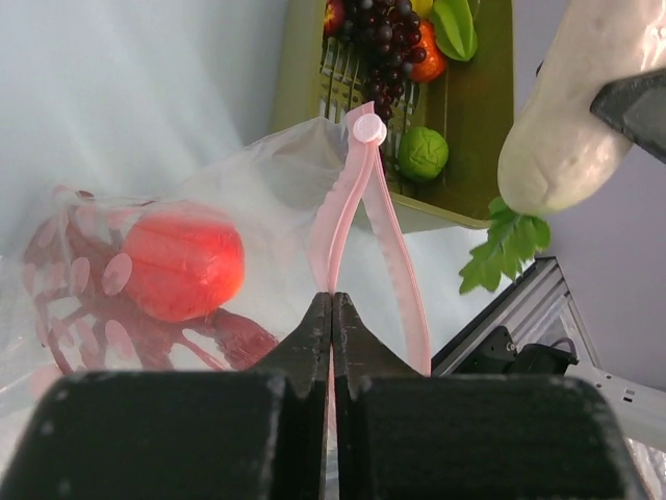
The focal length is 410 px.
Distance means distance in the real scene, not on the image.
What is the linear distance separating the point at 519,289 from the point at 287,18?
0.558 m

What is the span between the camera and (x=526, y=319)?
698mm

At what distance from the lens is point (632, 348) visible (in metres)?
0.731

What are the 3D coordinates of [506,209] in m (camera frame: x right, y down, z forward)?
(0.093, -0.017, 0.218)

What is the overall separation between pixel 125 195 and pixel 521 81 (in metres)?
0.624

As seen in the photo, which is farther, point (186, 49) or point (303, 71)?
point (186, 49)

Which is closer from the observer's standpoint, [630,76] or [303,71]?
[630,76]

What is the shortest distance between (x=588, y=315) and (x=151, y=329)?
2.544ft

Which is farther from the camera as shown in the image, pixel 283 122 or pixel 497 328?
pixel 497 328

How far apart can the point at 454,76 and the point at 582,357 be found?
1.904 feet

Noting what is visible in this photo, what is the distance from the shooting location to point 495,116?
1.670ft

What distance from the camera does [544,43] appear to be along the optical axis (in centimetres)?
62.4

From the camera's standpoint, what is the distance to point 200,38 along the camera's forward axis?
1.553 feet

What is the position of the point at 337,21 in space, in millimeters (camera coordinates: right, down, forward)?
(6, -267, 498)

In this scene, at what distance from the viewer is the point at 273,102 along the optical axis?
1.634ft

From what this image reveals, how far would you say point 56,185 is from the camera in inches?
14.90

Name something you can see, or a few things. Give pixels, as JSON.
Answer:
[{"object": "pink zipper", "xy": [349, 194]}]

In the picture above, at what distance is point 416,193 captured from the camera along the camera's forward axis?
0.574m
